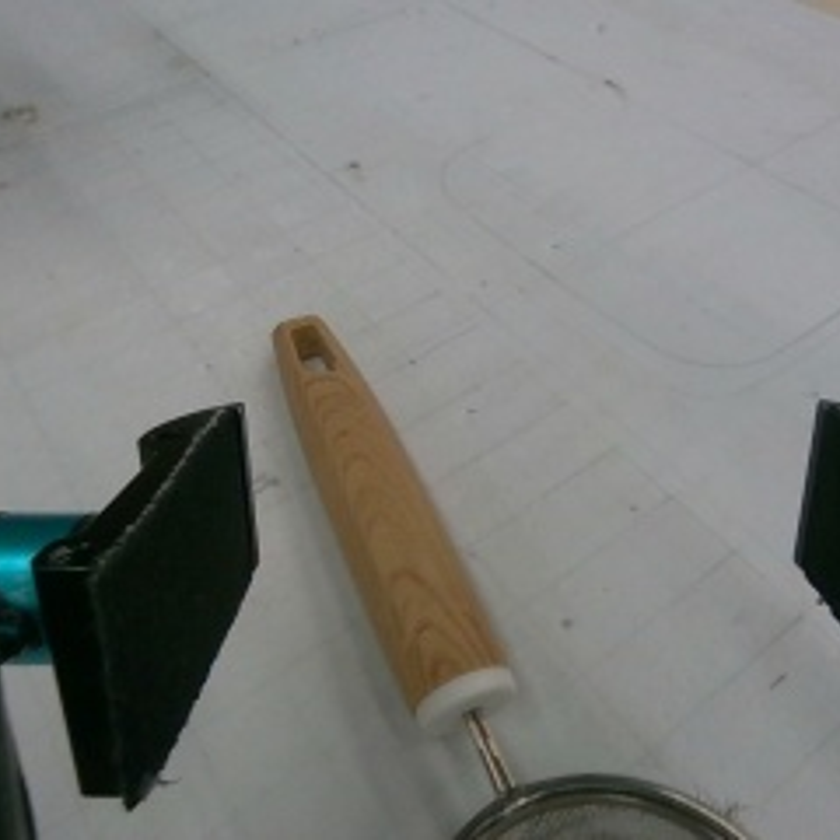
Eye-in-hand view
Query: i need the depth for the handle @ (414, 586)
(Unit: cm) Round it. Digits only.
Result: 15
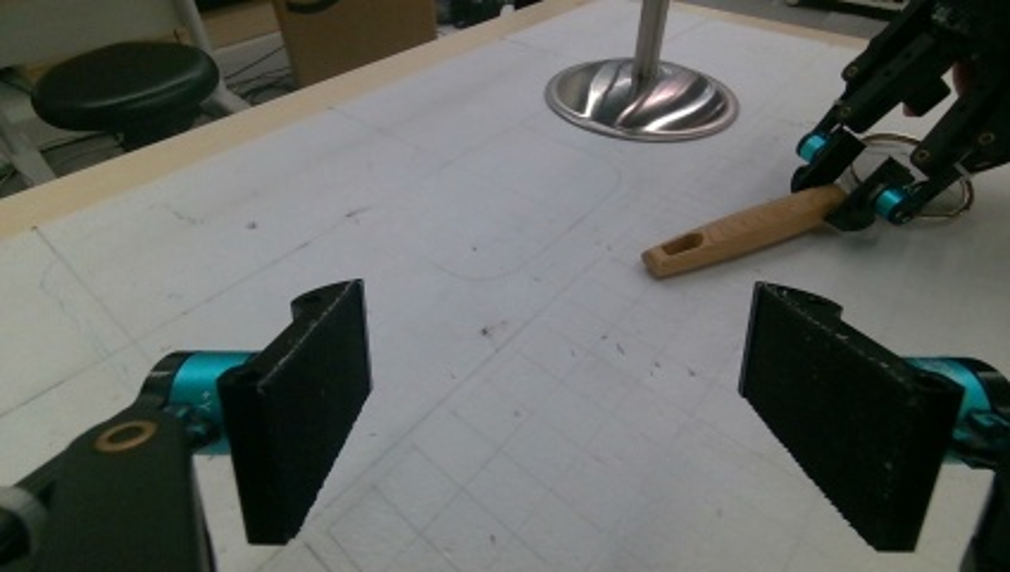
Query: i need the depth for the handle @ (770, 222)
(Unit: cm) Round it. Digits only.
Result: 26
